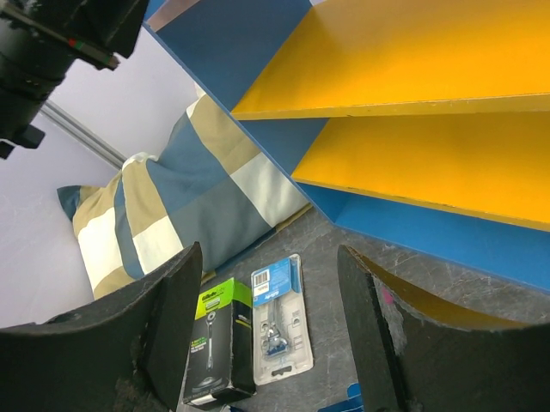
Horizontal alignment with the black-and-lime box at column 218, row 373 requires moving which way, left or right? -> The answer is left.
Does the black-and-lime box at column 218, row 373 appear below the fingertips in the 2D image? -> Yes.
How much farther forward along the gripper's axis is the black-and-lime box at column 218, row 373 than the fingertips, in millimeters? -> Approximately 50 mm.
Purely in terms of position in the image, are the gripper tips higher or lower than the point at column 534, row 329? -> The gripper tips are higher in the image.
